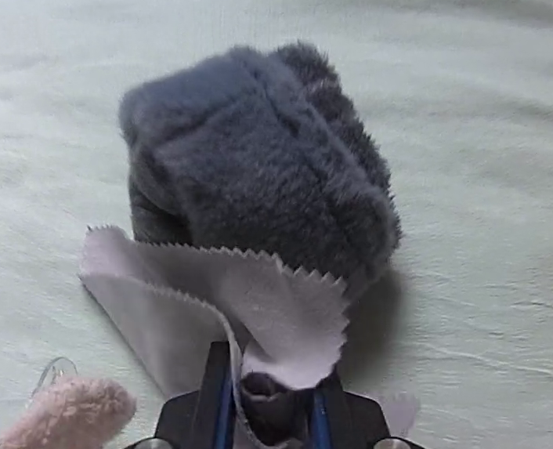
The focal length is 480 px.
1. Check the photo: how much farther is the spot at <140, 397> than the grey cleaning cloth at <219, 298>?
2.6 cm
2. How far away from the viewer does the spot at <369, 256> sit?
13.1 cm
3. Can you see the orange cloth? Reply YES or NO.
NO
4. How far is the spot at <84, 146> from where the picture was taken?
19.9 cm
